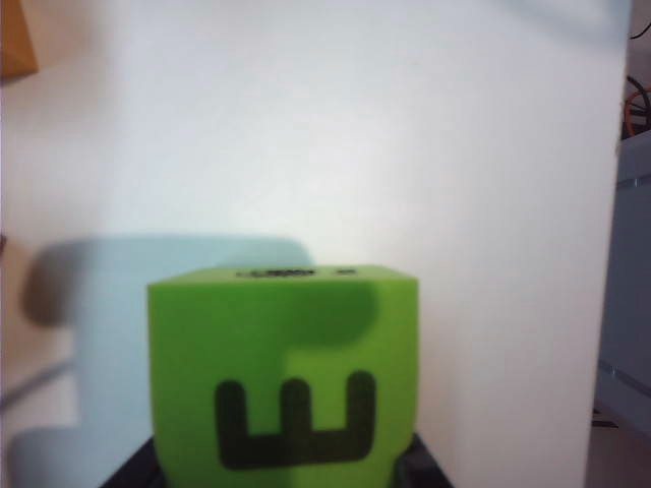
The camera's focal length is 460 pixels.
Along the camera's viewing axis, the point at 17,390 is thirteen centimetres out.
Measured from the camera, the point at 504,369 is fifteen centimetres away.
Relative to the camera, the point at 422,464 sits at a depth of eight centimetres.
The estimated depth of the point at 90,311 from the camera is fourteen centimetres.
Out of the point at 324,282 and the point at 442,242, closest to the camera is the point at 324,282.
